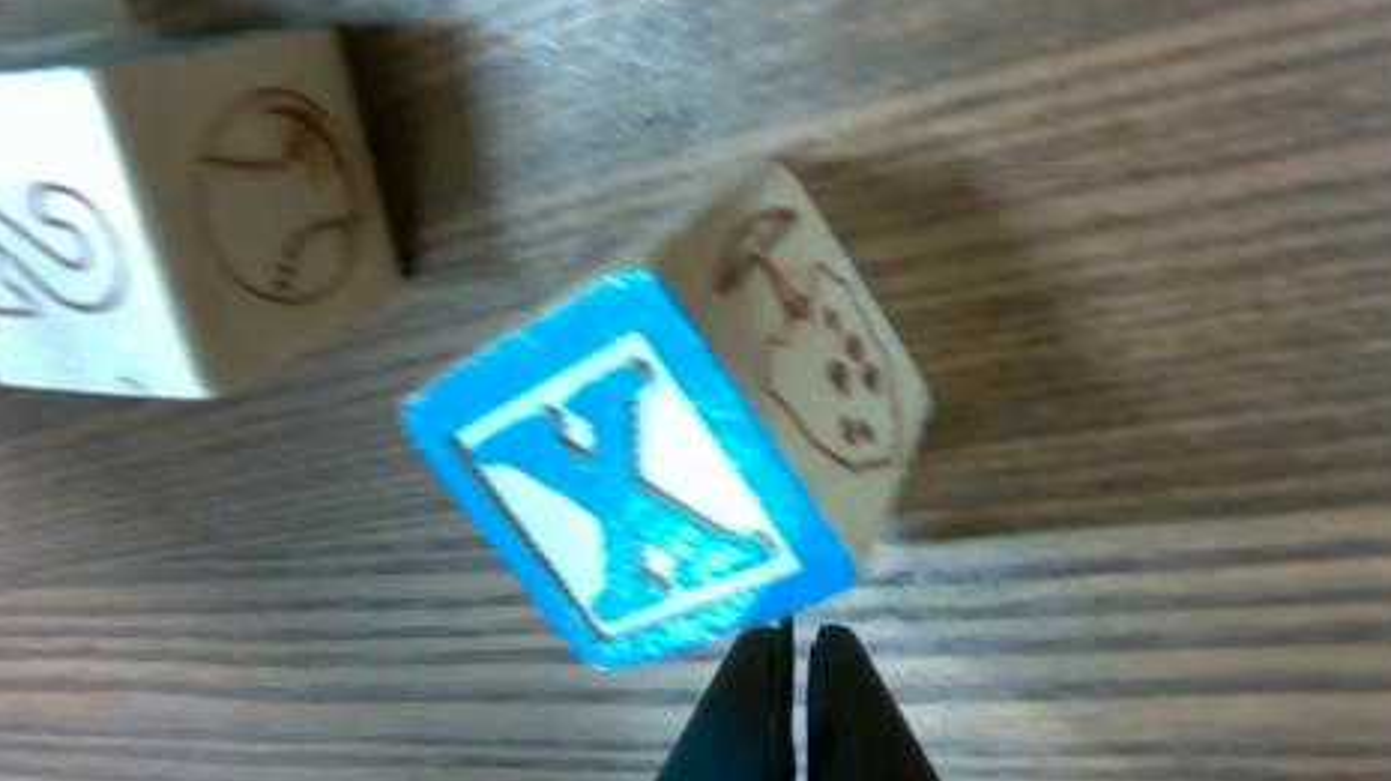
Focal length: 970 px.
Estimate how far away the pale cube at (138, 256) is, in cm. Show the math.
Physical size ≈ 3.0 cm
Edge pixels: (114, 59), (155, 395)
Size in pixels = √((155 - 114)² + (395 - 59)²) = 338 px
Depth = focal length × physical size / size in pixels = 970 × 3.0 / 338 = 8.6 cm
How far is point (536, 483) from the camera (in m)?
0.078
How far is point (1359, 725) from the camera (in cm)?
9.9
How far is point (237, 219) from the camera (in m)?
0.089
